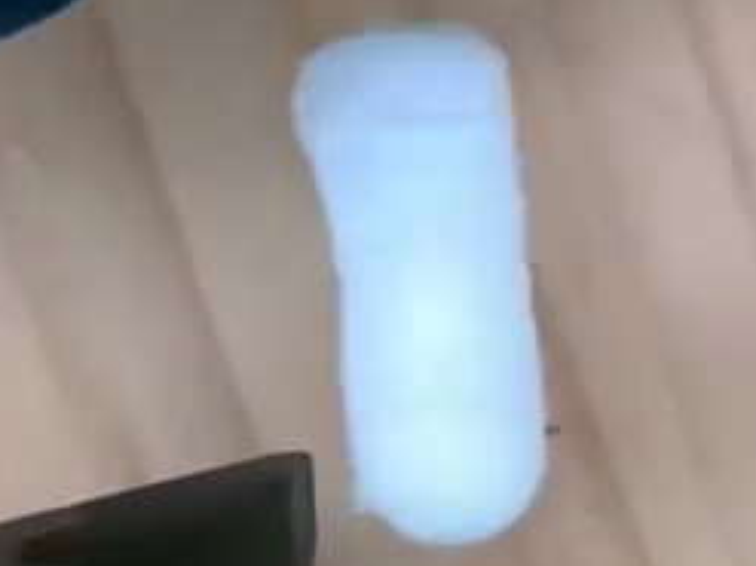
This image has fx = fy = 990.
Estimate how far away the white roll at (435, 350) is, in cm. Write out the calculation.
Real size: about 8.1 cm
Edges: (393, 32), (461, 542)
Size in pixels = sqrt((461 - 393)^2 + (542 - 32)^2) = 515 px
Distance = focal length * real size / size in pixels = 990 * 8.1 / 515 = 15.6 cm
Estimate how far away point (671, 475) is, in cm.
16.4
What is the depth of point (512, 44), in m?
0.158
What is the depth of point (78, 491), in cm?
17.1
